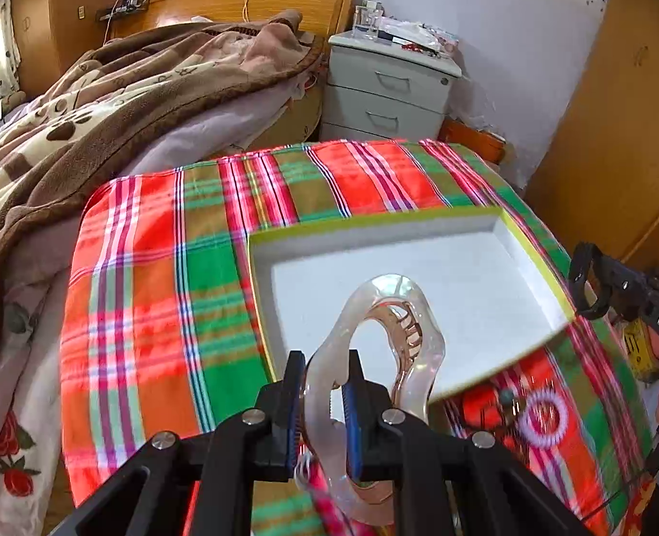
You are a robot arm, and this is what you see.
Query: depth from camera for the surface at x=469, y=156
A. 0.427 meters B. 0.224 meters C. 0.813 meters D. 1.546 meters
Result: A
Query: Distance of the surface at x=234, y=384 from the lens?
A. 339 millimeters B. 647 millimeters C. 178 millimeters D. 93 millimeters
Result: C
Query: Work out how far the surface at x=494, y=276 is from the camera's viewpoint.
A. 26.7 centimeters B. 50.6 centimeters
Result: A
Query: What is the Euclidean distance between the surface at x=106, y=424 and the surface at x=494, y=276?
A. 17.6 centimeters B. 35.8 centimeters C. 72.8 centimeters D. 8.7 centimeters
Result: B
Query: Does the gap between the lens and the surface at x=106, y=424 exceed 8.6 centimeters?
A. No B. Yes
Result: B
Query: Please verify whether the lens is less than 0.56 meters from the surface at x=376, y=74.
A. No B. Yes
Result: A
